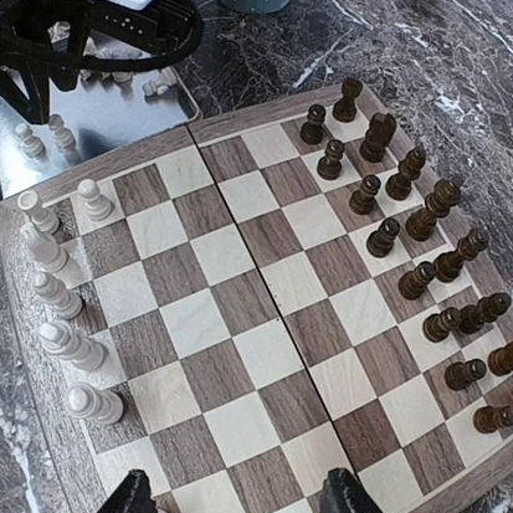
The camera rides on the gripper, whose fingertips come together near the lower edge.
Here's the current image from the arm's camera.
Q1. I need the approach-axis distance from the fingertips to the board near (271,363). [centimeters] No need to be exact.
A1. The approach-axis offset between the TCP and the board near (271,363) is 11 centimeters.

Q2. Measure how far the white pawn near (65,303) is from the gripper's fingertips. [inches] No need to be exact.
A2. From the fingertips, the distance to the white pawn near (65,303) comes to 6 inches.

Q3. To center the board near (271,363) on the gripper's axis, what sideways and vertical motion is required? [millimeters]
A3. In the tool frame, pointing the fingers straight at the board near (271,363) calls for a shift of 17 millimeters to the right and 48 millimeters down.

